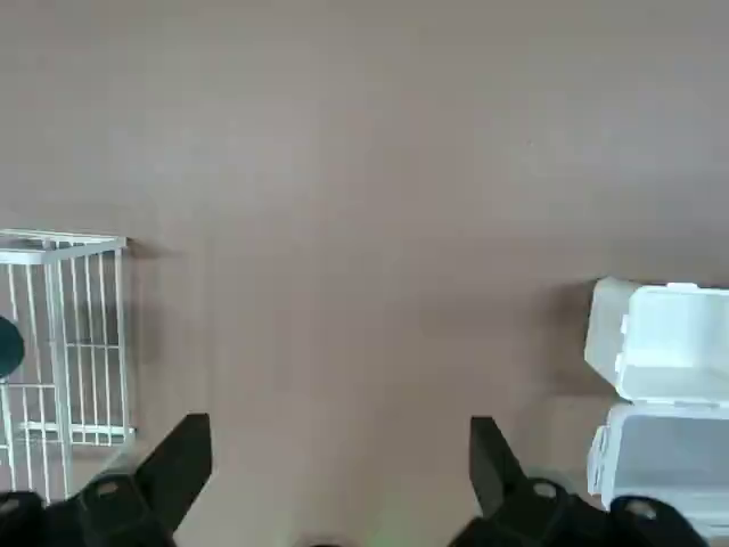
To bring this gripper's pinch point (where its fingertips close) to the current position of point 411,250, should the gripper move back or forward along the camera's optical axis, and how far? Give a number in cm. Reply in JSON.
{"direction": "forward", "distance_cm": 47.6}

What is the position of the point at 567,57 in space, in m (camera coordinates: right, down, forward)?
(0.269, -0.297, 0.584)

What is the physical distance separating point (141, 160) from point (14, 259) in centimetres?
22.7

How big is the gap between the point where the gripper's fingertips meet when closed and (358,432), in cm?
55.8

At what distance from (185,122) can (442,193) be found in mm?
368

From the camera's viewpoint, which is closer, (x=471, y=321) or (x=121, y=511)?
(x=121, y=511)

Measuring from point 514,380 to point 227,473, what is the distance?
472 mm

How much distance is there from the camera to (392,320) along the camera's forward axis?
651 millimetres

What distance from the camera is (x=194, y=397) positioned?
67.4 cm

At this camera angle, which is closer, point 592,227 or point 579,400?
point 592,227

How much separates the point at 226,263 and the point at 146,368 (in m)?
0.207

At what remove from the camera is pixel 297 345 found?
658 mm

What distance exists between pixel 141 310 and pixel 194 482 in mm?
592

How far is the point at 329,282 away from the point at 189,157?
260 millimetres

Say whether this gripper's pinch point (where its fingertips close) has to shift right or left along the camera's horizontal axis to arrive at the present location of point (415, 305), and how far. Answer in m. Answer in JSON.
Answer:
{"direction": "right", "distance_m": 0.079}

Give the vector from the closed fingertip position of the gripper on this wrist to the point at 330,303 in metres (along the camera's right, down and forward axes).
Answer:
(-0.044, -0.016, 0.491)

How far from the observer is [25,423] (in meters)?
0.672

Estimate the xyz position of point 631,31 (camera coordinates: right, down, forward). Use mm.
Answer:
(350, -328, 578)

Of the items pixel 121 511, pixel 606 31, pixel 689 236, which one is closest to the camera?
pixel 121 511

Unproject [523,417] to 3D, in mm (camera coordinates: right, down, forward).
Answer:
(241, 212, 677)

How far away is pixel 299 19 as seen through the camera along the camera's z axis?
0.578 meters

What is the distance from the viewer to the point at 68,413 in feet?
2.188

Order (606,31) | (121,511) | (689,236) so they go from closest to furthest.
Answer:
(121,511), (606,31), (689,236)

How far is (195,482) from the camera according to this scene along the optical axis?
130mm

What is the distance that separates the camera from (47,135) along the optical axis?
607mm

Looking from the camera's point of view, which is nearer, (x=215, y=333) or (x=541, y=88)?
(x=541, y=88)

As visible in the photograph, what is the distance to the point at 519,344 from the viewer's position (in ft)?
2.154
